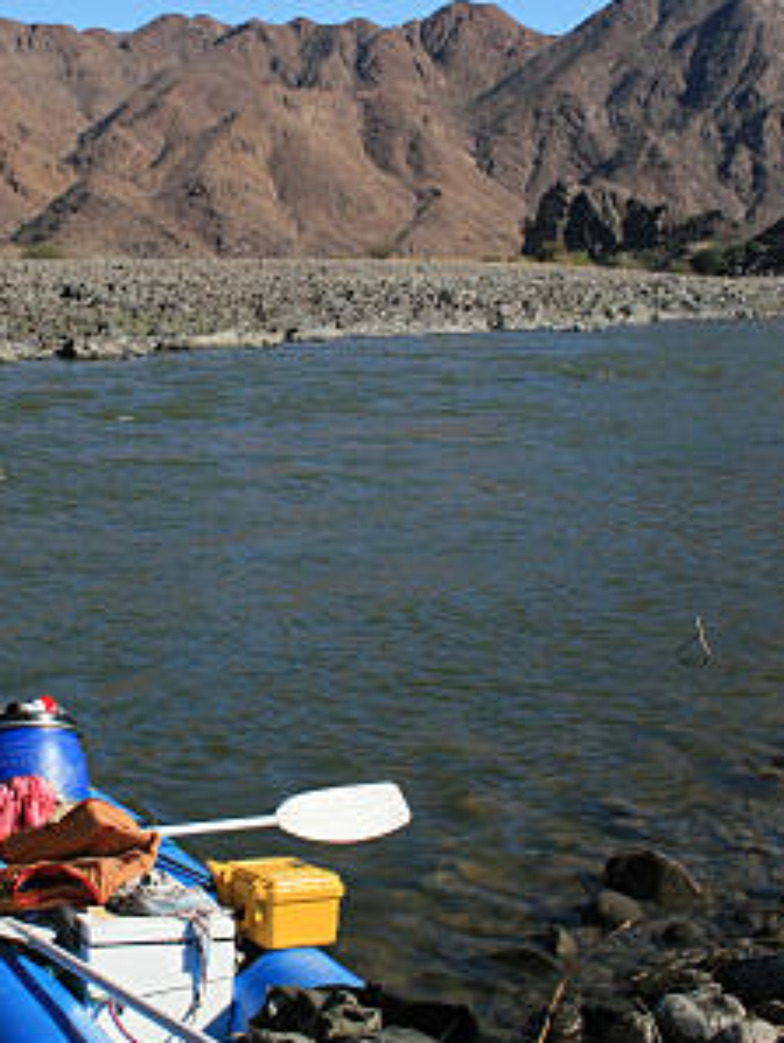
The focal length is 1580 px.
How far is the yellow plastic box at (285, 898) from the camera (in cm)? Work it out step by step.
Opposite edges: (215, 896), (345, 896)
Real span ≈ 37.0 cm
Apparent span = 345 − 215 = 130 px
Distance = focal length × real span ÷ apparent span = 1580 × 37.0 ÷ 130 = 449.7 cm
